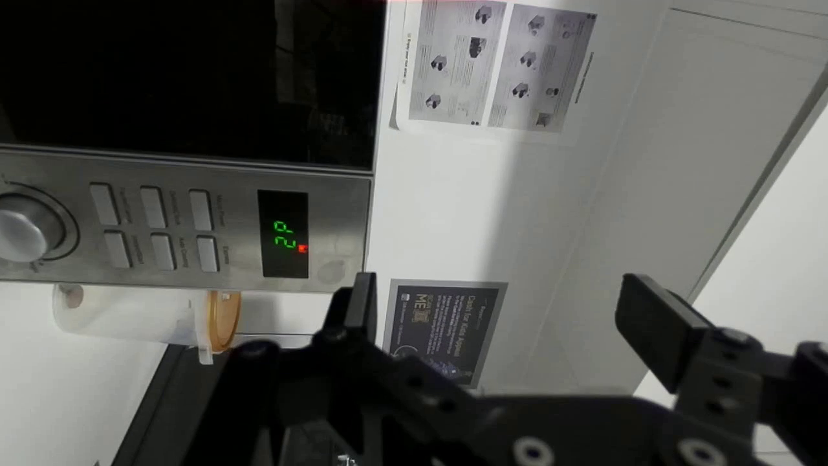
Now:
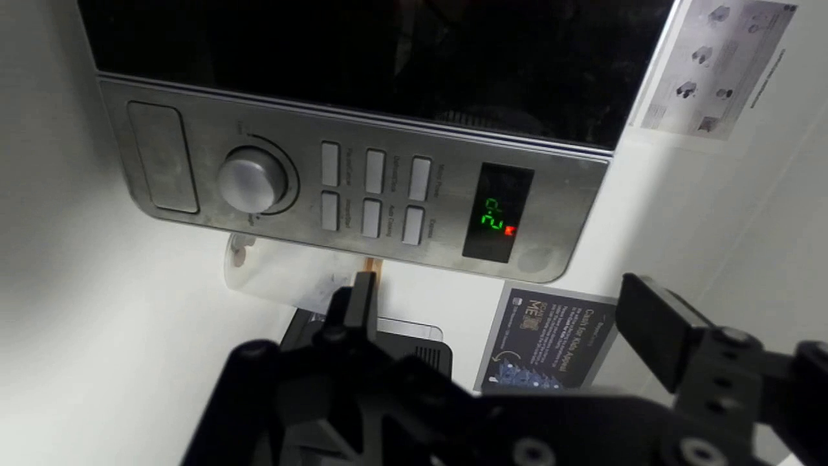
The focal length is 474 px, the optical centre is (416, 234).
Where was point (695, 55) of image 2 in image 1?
[522, 60]
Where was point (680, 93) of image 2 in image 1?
[516, 93]
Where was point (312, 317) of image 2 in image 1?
[186, 350]
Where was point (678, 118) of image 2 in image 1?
[518, 116]
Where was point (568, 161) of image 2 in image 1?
[335, 182]
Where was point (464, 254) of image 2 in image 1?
[265, 274]
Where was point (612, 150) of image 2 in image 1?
[373, 168]
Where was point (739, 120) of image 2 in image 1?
[568, 114]
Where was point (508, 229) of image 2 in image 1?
[301, 247]
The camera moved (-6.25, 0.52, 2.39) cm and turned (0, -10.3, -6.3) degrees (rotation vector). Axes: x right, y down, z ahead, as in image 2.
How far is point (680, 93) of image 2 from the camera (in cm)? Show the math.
Same point in image 1: (516, 93)
Lens distortion: small
With the camera's turn undone = (516, 93) rotated by (0, 10.3, 6.3) degrees = (626, 102)
Shift in x = 626 - 680 = -54 px
Pixels from centre = 626 - 416 = 210 px
Depth = (focal length · move right - pixels from centre · move ahead) / shift = (474 · (-6.25) - 210 · 2.39) / (-54) = (-2962.5 - 501.9) / (-54) = -3464.4 / (-54) = 64.2 cm
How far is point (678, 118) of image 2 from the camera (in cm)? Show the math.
Same point in image 1: (518, 116)
Lens distortion: small
With the camera's turn undone = (518, 116) rotated by (0, 10.3, 6.3) degrees = (625, 126)
Shift in x = 625 - 678 = -53 px
Pixels from centre = 625 - 416 = 209 px
Depth = (focal length · move right - pixels from centre · move ahead) / shift = (474 · (-6.25) - 209 · 2.39) / (-53) = (-2962.5 - 499.51) / (-53) = -3462.01 / (-53) = 65.3 cm
